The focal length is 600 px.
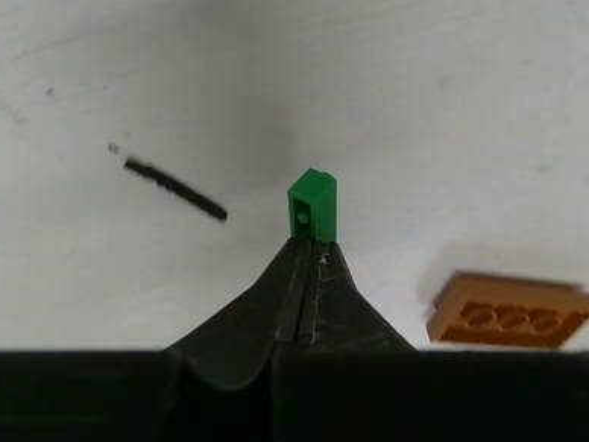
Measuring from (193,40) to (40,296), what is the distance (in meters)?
0.12

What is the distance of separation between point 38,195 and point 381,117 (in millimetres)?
106

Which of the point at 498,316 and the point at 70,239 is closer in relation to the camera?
the point at 70,239

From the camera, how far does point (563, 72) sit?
0.17 metres

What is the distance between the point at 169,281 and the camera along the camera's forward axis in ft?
0.72

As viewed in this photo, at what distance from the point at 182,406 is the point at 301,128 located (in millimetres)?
139

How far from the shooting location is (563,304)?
0.24 meters

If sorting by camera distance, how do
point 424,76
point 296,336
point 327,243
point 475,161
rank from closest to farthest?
1. point 296,336
2. point 327,243
3. point 424,76
4. point 475,161

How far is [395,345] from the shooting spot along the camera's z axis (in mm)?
82

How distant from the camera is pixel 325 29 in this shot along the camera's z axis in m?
0.15

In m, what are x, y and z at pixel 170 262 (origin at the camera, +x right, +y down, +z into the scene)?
(-0.043, 0.014, 0.213)

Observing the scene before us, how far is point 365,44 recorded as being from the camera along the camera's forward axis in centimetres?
15.6

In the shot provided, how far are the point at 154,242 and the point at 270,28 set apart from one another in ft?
0.29

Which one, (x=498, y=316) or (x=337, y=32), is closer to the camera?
(x=337, y=32)

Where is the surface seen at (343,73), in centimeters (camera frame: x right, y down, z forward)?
(1.4, -4.1, 16.2)

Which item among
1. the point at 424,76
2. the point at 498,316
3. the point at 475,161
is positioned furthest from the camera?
the point at 498,316

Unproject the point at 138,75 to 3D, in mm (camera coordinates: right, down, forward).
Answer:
(-41, -38, 157)

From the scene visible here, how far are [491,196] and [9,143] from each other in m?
0.15

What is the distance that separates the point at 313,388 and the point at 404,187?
0.17m

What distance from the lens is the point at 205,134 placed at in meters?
0.17

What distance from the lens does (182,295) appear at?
0.23 m

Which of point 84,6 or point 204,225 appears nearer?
point 84,6

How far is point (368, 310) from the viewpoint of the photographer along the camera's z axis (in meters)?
0.10
